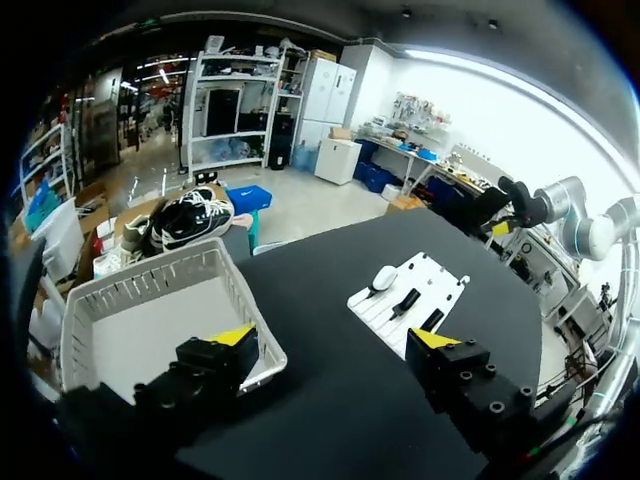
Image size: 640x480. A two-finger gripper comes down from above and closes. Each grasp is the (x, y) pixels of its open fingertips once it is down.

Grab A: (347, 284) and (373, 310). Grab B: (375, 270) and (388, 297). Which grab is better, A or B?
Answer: B

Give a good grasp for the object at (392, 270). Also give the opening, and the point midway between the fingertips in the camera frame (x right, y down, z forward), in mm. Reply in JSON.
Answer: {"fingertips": [[374, 275], [389, 290]], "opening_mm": 44, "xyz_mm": [88, 57, 382]}

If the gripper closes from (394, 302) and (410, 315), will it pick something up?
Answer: Yes

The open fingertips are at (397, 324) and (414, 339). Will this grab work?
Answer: No

